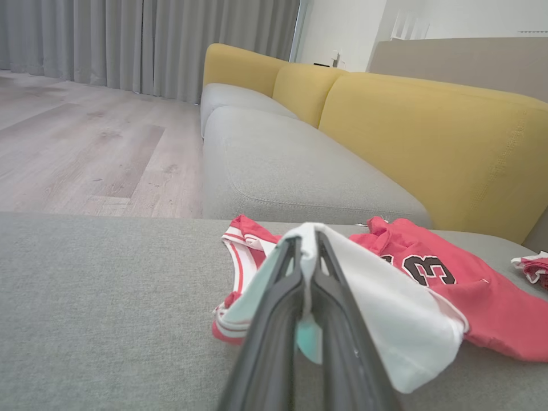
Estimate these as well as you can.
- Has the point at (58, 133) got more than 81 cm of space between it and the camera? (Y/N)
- Y
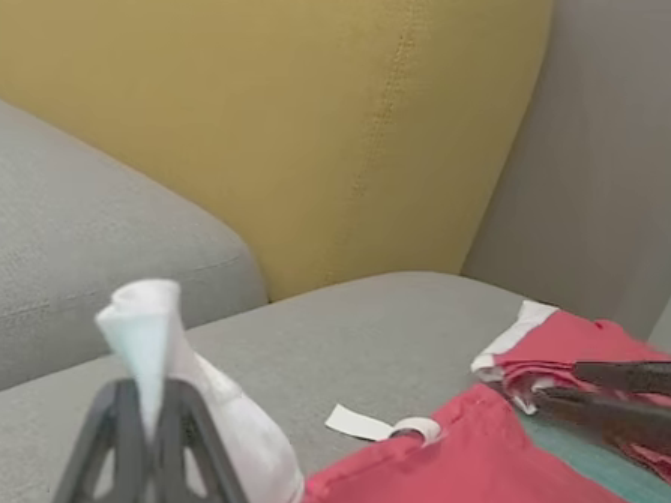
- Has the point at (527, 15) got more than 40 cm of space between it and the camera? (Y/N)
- Y
